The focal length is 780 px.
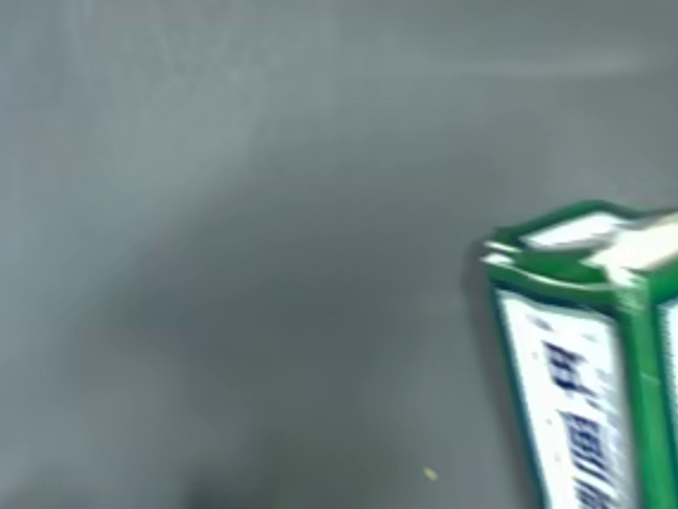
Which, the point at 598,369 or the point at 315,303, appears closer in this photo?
the point at 598,369

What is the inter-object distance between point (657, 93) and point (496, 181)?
1.04 inches

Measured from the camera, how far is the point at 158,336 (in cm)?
11.8

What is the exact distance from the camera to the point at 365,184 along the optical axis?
0.114m

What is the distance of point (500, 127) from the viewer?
0.364 ft

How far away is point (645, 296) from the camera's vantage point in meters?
0.082

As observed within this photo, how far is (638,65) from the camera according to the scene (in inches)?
4.20

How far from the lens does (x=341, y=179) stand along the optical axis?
114mm

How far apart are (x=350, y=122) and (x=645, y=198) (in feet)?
0.150

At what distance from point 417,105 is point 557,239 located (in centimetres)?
2.7

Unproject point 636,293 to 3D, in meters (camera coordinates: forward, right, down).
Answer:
(0.082, 0.033, 0.004)

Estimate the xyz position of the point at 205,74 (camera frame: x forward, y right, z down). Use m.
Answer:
(0.110, -0.017, -0.024)

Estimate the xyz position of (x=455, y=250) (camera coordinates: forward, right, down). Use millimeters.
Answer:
(117, 18, -1)

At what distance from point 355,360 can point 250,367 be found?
16mm

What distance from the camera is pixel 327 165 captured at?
0.372 feet

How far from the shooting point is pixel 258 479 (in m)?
0.123

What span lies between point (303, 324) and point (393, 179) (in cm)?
2.6

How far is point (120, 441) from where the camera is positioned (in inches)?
4.76

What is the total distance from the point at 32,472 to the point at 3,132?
1.96 inches
